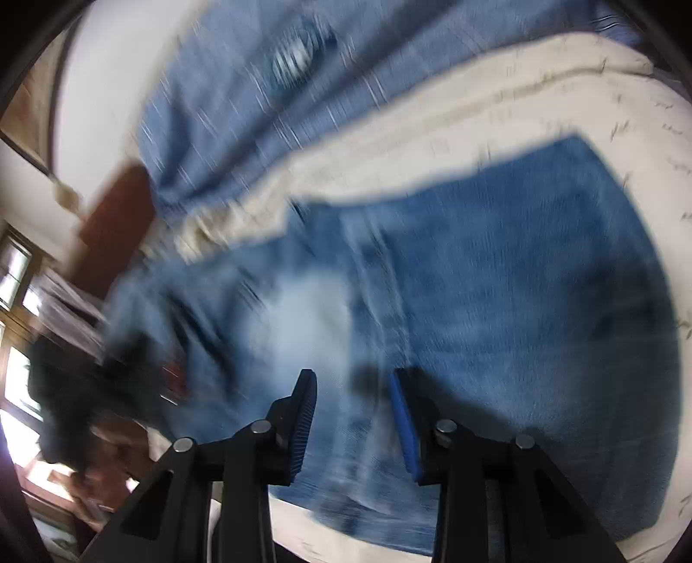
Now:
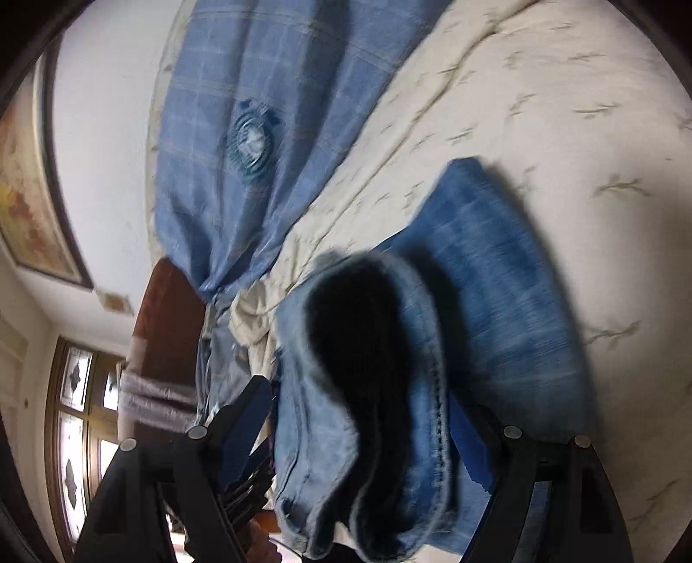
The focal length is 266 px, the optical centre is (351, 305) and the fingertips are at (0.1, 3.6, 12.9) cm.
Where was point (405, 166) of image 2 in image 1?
[475, 126]
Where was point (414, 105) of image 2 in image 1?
[498, 86]
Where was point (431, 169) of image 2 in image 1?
[514, 137]
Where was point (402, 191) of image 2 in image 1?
[463, 143]
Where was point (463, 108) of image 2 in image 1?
[561, 108]
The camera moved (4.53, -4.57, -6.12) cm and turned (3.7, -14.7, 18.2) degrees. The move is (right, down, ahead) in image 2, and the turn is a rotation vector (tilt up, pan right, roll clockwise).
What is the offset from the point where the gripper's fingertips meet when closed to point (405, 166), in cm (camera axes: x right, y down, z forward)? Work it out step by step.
Same point in image 1: (475, 126)
Lens distortion: too large to triangulate
Depth by eye: about 21.3 cm
Right of the camera: about 4.9 cm
Down from the camera: about -12.5 cm
Offset = (right, down, depth) - fingertips = (4.9, -12.5, 21.3) - (0.1, 3.6, 12.9) = (4.8, -16.1, 8.4) cm
Would closing now pinch that exact spot? no
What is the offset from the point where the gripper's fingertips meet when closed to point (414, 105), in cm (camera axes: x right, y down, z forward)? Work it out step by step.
Same point in image 1: (498, 86)
Lens distortion: too large to triangulate
Depth by eye: about 20.2 cm
Right of the camera: about 6.2 cm
Down from the camera: about -19.6 cm
Offset = (right, down, depth) - fingertips = (6.2, -19.6, 20.2) - (0.1, 3.6, 12.9) = (6.1, -23.2, 7.3) cm
Would closing now pinch that exact spot? no
